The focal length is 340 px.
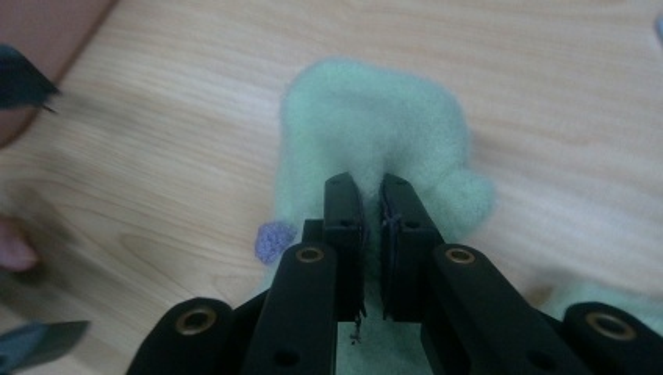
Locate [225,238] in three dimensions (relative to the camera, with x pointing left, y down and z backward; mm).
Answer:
(54, 26, -174)

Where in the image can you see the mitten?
(368, 117)

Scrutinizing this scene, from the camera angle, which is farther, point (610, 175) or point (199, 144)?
point (199, 144)

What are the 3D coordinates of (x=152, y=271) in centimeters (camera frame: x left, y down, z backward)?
(9.1, 4.3, -17.3)

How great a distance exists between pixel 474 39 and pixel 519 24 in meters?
0.027

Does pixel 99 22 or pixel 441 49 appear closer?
pixel 441 49

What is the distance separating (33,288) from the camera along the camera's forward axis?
178mm

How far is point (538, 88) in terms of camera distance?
0.178 meters

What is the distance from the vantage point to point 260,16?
217 mm

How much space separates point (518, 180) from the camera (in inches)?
6.47

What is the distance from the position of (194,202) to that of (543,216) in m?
0.174

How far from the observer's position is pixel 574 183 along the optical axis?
0.526 feet

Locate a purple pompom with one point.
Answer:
(271, 239)

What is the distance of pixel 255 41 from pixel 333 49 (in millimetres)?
50

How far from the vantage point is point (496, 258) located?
155 millimetres

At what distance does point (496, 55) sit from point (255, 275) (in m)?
0.175

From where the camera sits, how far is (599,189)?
0.158m

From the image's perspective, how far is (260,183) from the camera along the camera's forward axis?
0.181 metres

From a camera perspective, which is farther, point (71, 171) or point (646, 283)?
point (71, 171)
